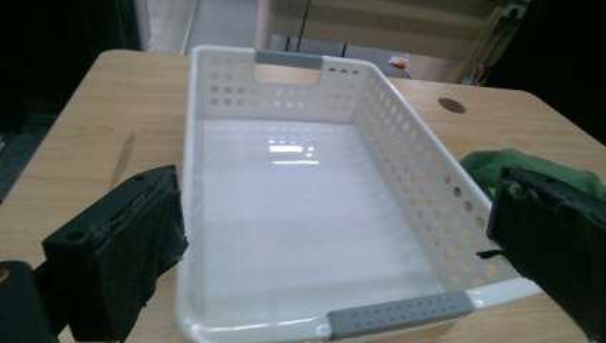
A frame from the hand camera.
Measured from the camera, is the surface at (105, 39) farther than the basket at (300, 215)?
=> Yes.
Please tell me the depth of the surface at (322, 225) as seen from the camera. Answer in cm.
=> 28.4 centimetres.
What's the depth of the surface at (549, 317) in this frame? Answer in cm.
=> 25.8 centimetres.
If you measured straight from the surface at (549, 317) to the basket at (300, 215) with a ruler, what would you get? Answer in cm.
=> 22.6 centimetres.
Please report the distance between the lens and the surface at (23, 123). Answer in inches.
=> 47.5 inches.
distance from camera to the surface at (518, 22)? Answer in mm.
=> 1532 millimetres.
